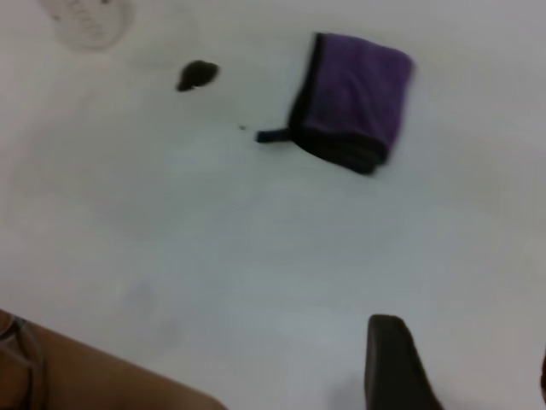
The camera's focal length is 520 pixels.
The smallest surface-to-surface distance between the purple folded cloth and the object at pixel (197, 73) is 83 millimetres.
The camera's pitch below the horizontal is 71°.
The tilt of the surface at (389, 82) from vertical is 72°.
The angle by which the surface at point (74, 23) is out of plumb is 8°.
